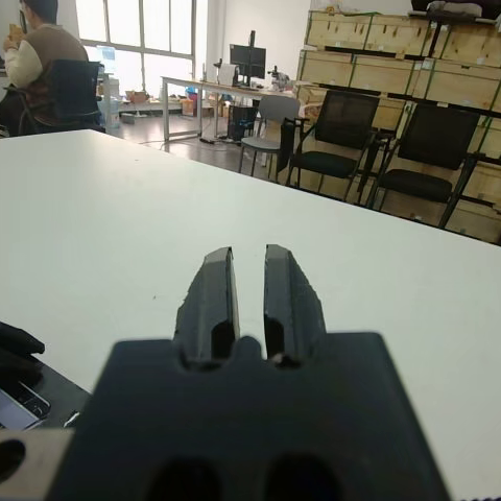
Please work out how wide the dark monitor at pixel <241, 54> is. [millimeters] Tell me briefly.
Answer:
The dark monitor at pixel <241, 54> measures 486mm across.
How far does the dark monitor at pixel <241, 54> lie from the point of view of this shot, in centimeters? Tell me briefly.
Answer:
In camera coordinates, the dark monitor at pixel <241, 54> has a depth of 414.3cm.
